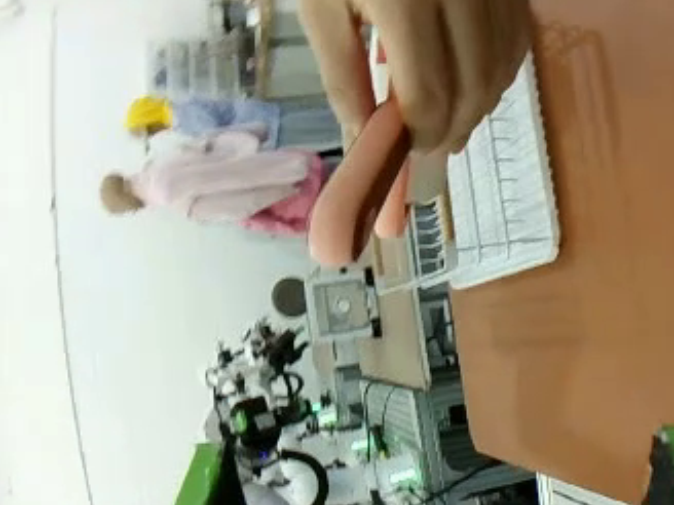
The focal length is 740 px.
Prompt: what depth is the point at (132,83) at
1) 5.62 meters
2) 3.04 meters
Response: 1

Prompt: So how far is the point at (126,350) from the point at (87,446)?
1) 0.76 meters
2) 1.30 meters
Response: 1

Prompt: At what distance from the camera does the point at (270,115) appear?
1) 2.68 meters
2) 4.12 meters
Response: 2

